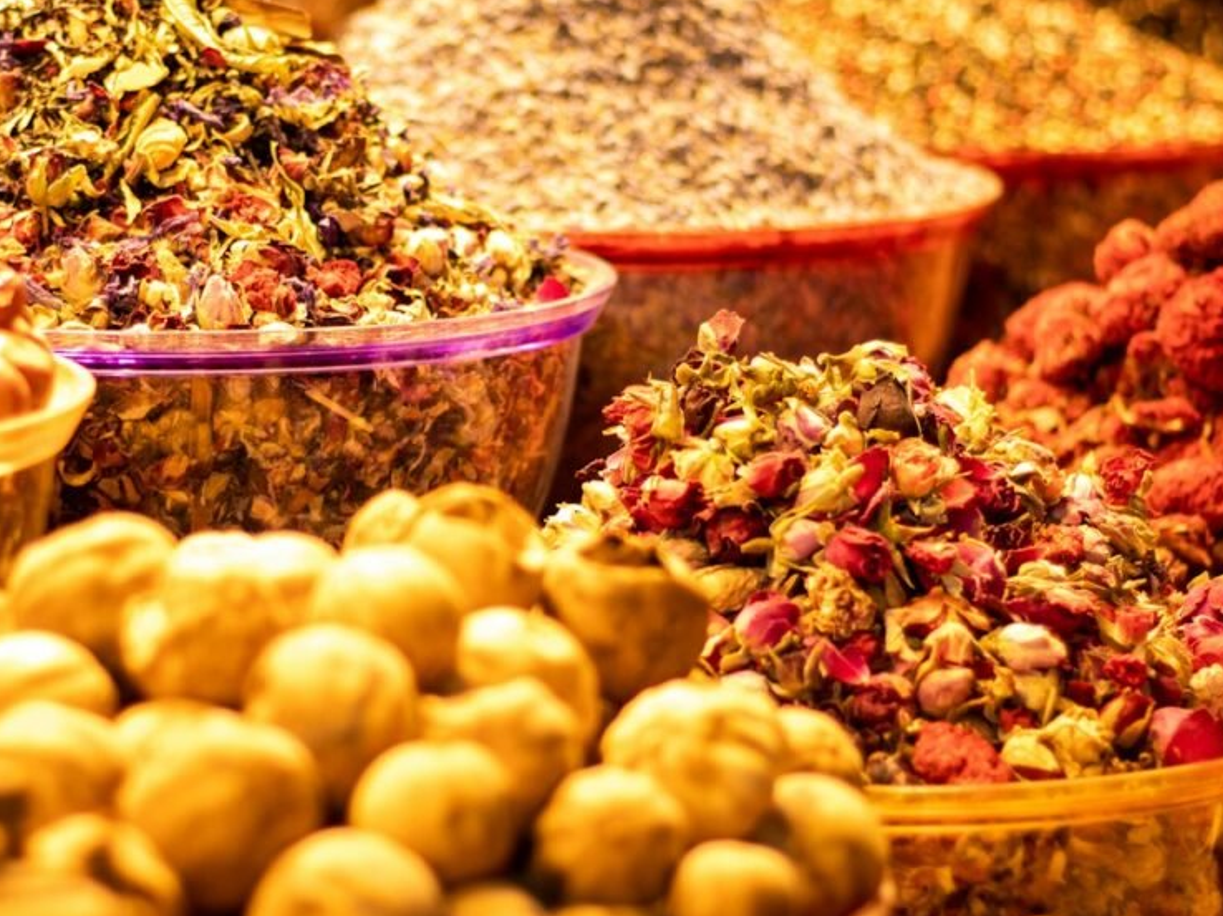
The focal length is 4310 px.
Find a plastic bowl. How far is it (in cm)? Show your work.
Position in the image: (323, 414)
Edges: (70, 449), (574, 378)
Apparent size = sqrt((574 - 70)^2 + (449 - 378)^2) = 509 px
Actual size ≈ 13.1 cm
Depth = focal length * actual size / apparent size = 4310 * 13.1 / 509 = 110.9 cm
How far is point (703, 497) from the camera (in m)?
1.070
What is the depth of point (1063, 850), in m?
0.991
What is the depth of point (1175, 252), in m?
1.314
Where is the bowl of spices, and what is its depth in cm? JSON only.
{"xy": [229, 241], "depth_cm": 112.8}
